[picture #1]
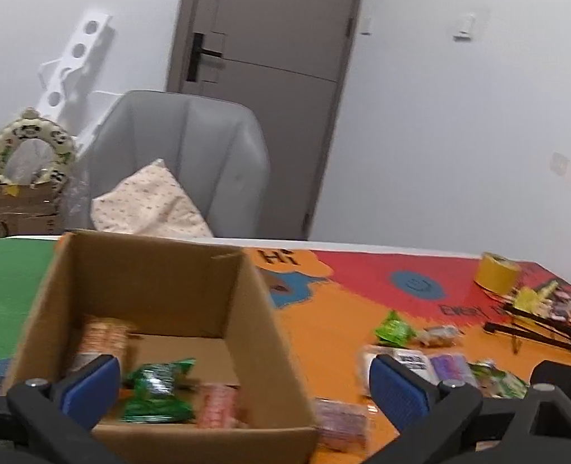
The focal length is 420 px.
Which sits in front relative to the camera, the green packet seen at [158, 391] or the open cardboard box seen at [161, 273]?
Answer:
The green packet is nearer.
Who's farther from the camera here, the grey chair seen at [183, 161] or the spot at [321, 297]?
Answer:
The farther one is the grey chair seen at [183, 161].
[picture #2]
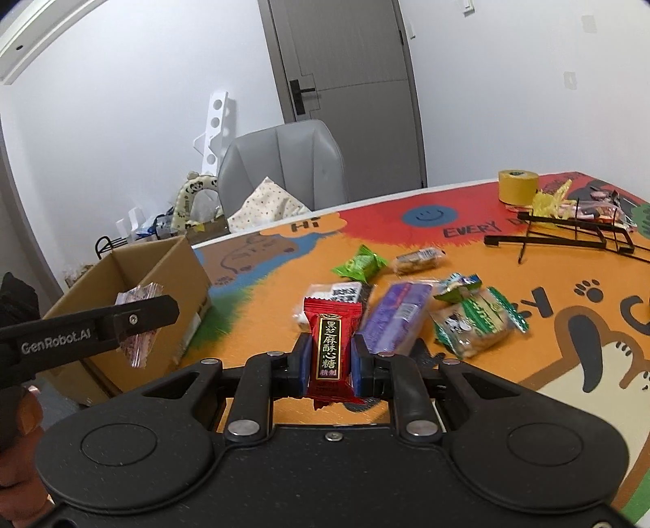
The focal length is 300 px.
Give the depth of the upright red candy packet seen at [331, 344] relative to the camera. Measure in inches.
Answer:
About 5.1 in.
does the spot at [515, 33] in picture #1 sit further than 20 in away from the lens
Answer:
Yep.
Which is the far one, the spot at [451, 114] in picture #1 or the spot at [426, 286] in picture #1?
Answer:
The spot at [451, 114] in picture #1 is the more distant one.
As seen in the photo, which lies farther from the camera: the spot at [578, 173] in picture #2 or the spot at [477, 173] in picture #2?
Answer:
The spot at [477, 173] in picture #2, I'd say.
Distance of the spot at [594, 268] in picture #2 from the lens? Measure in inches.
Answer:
Depth: 11.0 in.
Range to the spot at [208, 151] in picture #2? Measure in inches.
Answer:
The spot at [208, 151] in picture #2 sits about 66.1 in away.
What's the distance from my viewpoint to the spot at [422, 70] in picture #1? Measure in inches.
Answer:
That's 58.8 in.
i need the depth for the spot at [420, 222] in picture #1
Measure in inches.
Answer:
58.6 in.
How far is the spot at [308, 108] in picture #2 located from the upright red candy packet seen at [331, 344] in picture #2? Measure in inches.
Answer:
I get 74.9 in.
